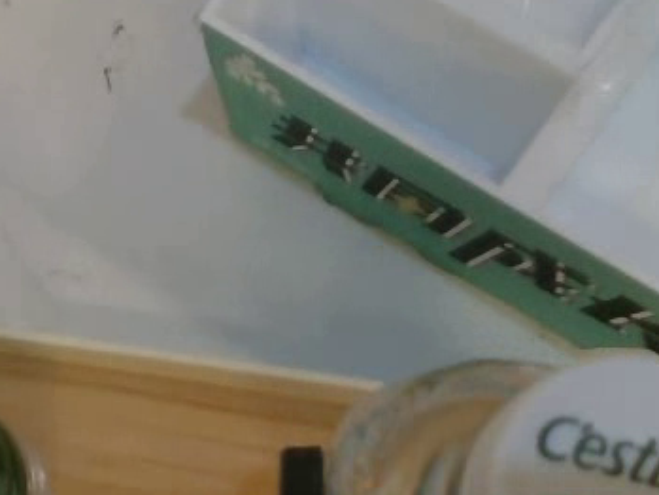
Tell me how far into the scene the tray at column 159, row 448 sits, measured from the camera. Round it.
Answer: 15 inches
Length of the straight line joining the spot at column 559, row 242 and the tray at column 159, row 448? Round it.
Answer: 6 inches
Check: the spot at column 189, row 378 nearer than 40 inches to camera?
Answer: yep
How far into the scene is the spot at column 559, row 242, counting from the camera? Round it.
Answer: 12 inches
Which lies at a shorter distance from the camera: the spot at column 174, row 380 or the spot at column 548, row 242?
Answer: the spot at column 548, row 242
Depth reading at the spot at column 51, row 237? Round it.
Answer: 16 inches
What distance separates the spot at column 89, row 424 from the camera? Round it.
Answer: 15 inches
